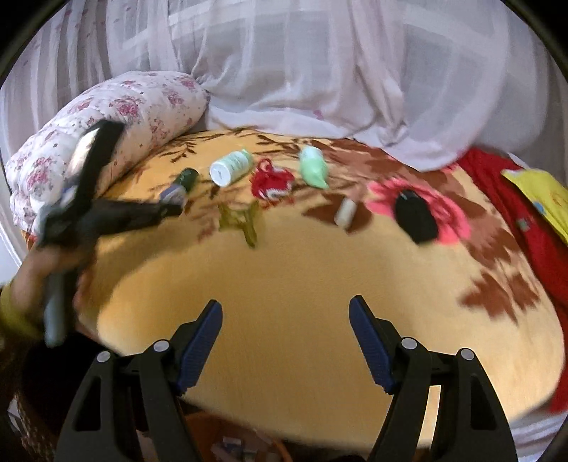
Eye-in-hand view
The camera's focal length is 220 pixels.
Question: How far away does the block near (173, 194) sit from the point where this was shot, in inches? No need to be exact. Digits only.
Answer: 9

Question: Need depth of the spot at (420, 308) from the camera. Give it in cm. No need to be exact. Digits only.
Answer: 17

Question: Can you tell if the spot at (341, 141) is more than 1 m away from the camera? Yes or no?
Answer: no

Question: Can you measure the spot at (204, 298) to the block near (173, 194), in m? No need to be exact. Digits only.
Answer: 0.15

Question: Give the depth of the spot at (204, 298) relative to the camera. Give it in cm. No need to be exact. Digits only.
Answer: 17

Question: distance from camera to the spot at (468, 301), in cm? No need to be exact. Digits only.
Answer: 16

